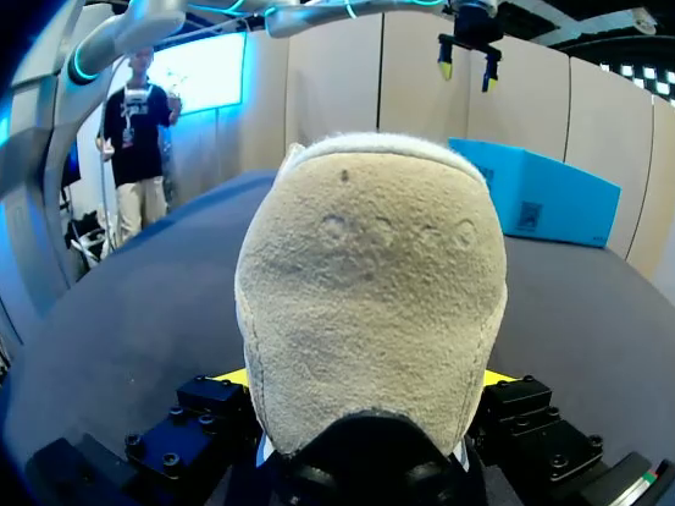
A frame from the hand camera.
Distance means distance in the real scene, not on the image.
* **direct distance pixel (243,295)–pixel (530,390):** 0.097 m
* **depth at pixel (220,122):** 1.800 m
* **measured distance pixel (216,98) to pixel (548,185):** 2.149 m
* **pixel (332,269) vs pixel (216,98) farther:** Pixel (216,98)
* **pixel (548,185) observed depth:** 0.293 m
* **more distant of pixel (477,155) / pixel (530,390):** Pixel (477,155)
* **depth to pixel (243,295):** 0.064 m
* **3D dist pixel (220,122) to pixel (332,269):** 2.290 m
